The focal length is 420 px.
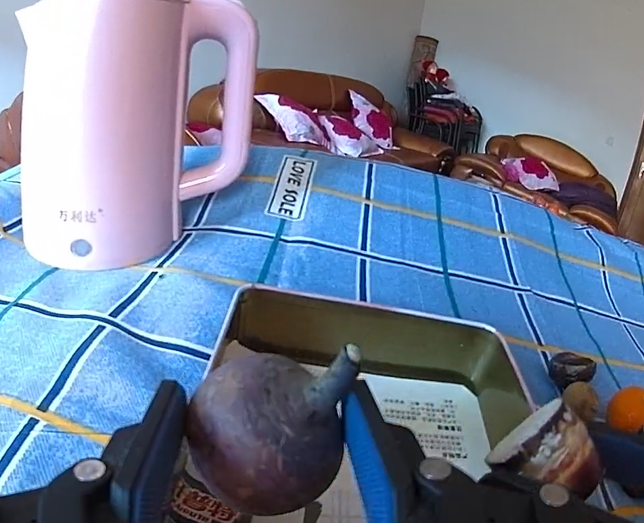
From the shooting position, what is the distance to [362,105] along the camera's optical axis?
10.063 ft

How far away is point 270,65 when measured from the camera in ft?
9.042

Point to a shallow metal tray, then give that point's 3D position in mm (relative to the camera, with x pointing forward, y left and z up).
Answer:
(370, 328), at (227, -27, -37)

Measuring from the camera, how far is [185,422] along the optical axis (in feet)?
0.332

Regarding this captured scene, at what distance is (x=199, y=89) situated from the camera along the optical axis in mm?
2398

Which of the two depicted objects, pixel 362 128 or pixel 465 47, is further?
pixel 465 47

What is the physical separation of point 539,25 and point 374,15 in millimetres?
1764

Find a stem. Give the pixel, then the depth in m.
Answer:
(337,379), 0.104 m

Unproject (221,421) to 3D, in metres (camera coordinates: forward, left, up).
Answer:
(0.095, 0.024, -0.040)

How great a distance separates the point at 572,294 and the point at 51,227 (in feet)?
1.596

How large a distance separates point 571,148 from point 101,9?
4142 mm

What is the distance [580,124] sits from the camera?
11.130ft

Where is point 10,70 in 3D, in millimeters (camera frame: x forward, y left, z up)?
(1429, 1462, 980)

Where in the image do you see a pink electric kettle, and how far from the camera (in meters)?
(111, 120), 0.247 meters

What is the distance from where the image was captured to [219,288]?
0.284 meters

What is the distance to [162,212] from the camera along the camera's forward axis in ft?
1.018

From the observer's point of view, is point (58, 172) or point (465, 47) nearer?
point (58, 172)

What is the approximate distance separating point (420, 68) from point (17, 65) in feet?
12.063

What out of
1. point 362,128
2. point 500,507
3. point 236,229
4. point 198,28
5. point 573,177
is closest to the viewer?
point 500,507

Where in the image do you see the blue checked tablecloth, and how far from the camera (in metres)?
(410, 243), 0.390 metres

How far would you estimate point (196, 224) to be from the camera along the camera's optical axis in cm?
37.1
